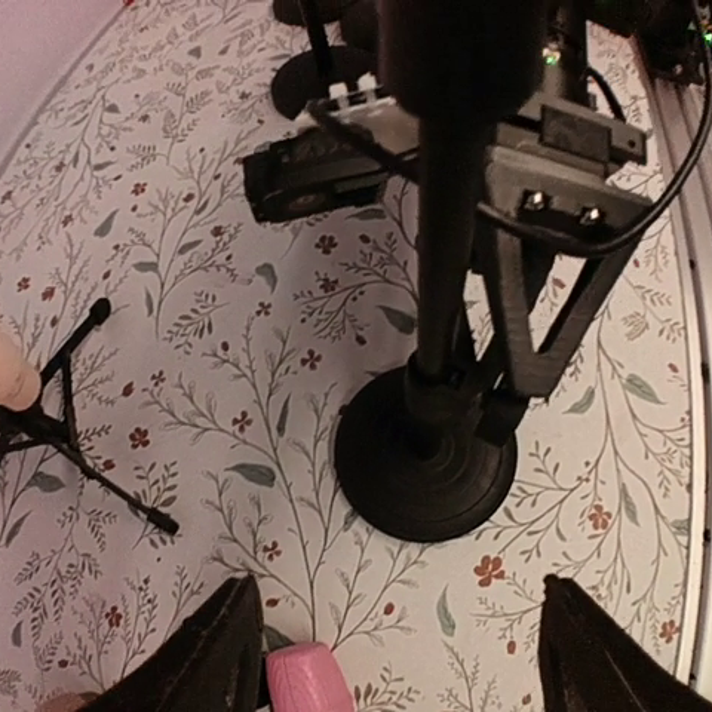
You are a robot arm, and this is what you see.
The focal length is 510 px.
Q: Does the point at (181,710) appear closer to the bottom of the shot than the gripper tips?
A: Yes.
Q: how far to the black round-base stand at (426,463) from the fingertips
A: Around 20.0 cm.
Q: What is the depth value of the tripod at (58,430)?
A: Around 29.3 cm.
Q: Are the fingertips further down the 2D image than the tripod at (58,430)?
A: Yes.
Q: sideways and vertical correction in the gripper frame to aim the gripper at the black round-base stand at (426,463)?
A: 1.6 cm right and 9.9 cm down.
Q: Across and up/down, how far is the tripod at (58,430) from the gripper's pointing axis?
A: 23.5 cm left and 9.0 cm down.
